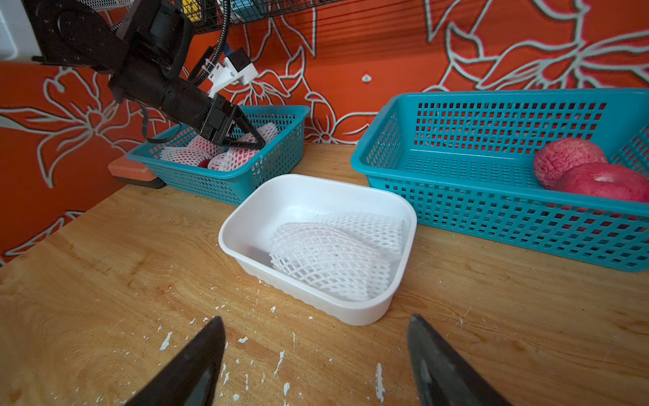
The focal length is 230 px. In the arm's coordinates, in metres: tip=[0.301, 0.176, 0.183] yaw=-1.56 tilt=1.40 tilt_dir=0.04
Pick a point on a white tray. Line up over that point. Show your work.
White tray: pixel (291, 198)
Going straight down, the gripper lands: below the image
Error right in the image ≈ -0.076 m
Error up in the image ≈ 0.287 m
Image right, in the arm's axes = (cos(yaw), sin(yaw)) = (cos(-1.56), sin(-1.56)) = (0.011, -1.000)
Image up, in the arm's axes = (-sin(yaw), cos(yaw)) = (1.000, 0.011)
Move = error right * image right + error up * image up = -0.076 * (0.011, -1.000) + 0.287 * (1.000, 0.011) = (0.286, 0.079) m
New position = tip + move = (0.301, 0.176) + (0.286, 0.079) = (0.587, 0.255) m
Length of the move = sqrt(0.286^2 + 0.079^2) = 0.297 m
Lined up before moving (within 0.02 m)? 0.297 >= 0.02, so no
